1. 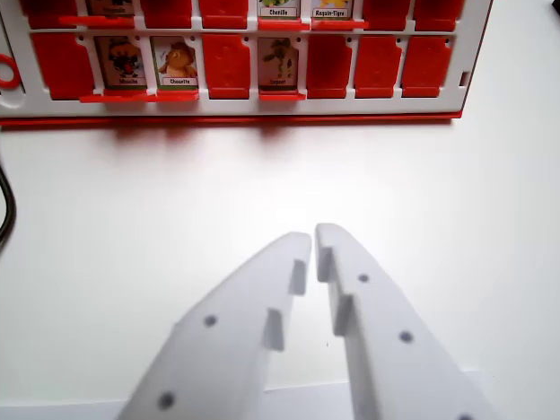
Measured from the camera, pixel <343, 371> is 17.7 cm away.
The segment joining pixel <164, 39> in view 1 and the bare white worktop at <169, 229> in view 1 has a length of 11.5 cm.
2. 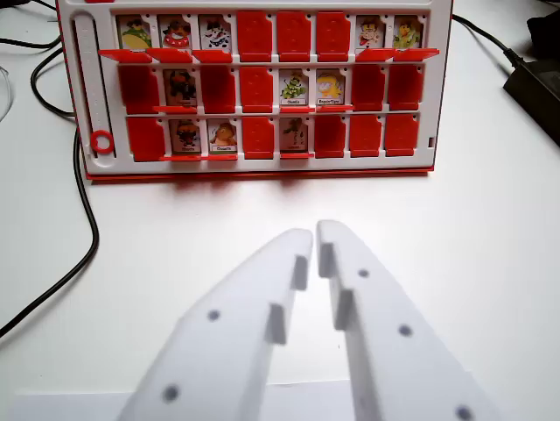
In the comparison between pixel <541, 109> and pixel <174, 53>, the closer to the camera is pixel <174, 53>.
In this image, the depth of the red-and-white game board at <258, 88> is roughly 25.3 cm.
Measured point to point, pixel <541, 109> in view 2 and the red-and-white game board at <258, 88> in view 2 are 29.9 cm apart.
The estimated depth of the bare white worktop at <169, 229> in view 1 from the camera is 19.1 cm.
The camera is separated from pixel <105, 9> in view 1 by 17.0 cm.
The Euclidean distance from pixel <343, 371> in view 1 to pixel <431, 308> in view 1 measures 6.5 cm.
